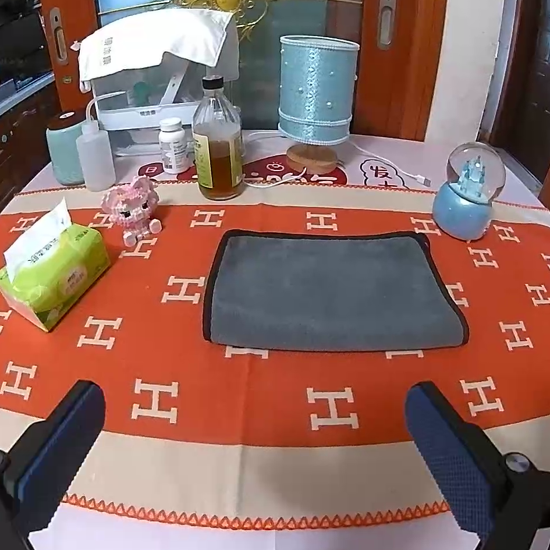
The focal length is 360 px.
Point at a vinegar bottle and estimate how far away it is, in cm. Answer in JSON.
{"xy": [216, 123], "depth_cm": 48.7}
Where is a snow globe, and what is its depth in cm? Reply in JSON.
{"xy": [474, 183], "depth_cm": 45.4}
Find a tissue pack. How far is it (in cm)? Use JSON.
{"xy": [57, 273], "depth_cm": 38.0}
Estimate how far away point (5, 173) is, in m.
1.39
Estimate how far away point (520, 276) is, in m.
0.45
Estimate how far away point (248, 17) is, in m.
0.63
